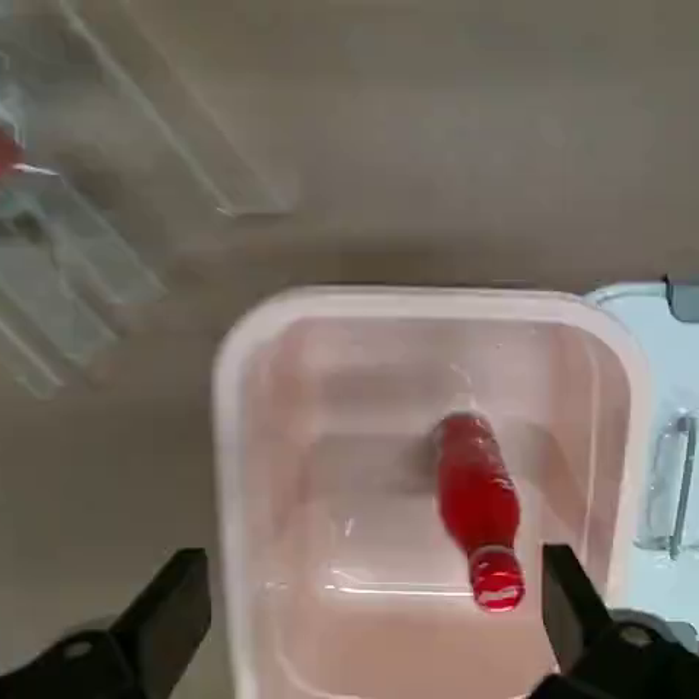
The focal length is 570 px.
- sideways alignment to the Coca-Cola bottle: right: 5.0 centimeters
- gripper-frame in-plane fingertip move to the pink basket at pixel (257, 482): left: 8.6 centimeters, then down: 4.7 centimeters
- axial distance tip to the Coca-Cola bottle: 19.4 centimeters
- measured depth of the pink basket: 34.4 centimeters
